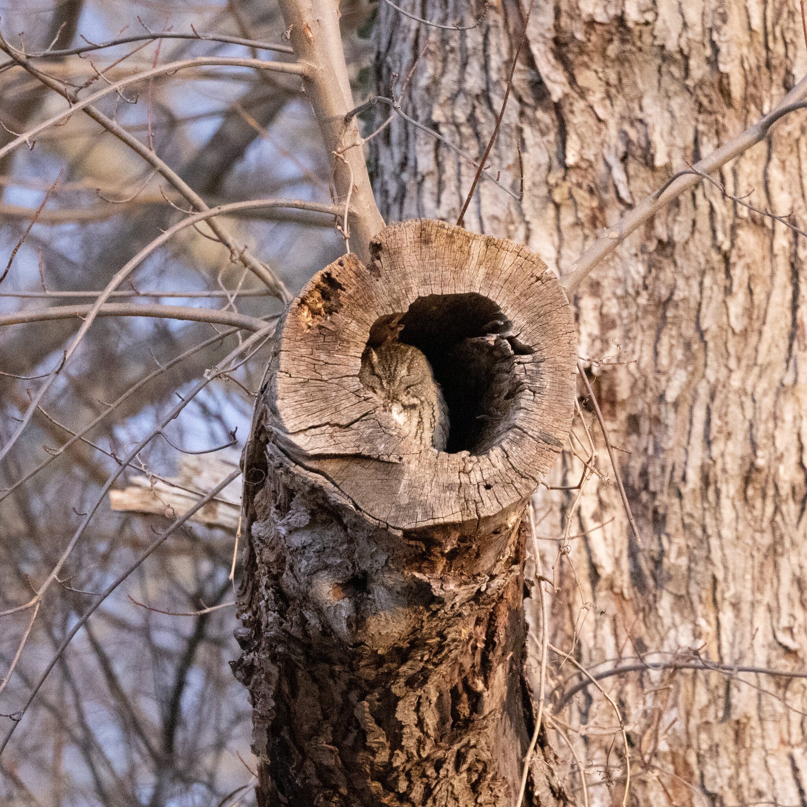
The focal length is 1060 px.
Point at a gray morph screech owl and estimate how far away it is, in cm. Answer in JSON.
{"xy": [408, 394], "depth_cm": 98.4}
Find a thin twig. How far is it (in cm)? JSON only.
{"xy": [609, 449], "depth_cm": 119.8}
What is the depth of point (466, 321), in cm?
98.1
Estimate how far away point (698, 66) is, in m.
1.572
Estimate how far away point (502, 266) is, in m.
0.938
